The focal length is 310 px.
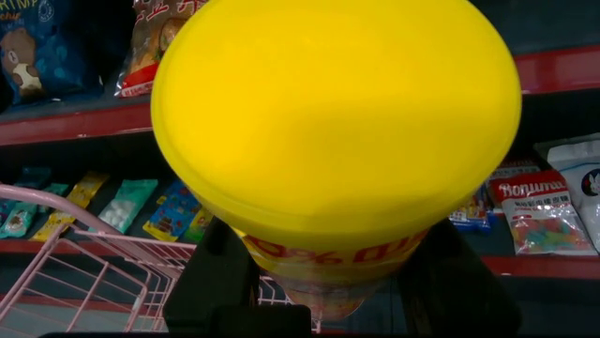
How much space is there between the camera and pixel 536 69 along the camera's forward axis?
292 millimetres

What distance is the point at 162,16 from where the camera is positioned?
43.3cm

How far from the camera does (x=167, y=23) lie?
0.42m

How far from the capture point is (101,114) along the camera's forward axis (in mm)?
457

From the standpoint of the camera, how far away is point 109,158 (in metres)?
1.00

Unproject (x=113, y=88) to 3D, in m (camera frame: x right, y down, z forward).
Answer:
(-0.307, -0.142, 0.494)

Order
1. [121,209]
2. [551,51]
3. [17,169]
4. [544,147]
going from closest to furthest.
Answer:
1. [551,51]
2. [544,147]
3. [121,209]
4. [17,169]

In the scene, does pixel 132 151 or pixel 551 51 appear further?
pixel 132 151

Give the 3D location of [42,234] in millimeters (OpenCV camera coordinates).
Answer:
(-782, 175, 913)

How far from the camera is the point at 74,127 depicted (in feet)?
1.58

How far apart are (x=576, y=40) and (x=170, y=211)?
821mm

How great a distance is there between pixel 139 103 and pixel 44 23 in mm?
228

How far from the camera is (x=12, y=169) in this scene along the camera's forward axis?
3.897 ft

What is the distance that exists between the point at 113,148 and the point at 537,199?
112.2cm

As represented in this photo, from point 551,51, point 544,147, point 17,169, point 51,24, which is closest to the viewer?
point 551,51

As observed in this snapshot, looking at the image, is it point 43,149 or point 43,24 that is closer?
point 43,24

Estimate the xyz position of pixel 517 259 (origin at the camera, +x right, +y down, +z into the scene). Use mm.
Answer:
(401, 156, 569)

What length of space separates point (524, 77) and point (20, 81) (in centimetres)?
70.1

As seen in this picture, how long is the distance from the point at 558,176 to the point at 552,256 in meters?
0.17

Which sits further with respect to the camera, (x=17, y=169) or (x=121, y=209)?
(x=17, y=169)

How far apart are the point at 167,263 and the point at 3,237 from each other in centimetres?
76.7

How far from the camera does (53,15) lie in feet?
1.57

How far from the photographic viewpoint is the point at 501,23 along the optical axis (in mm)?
336
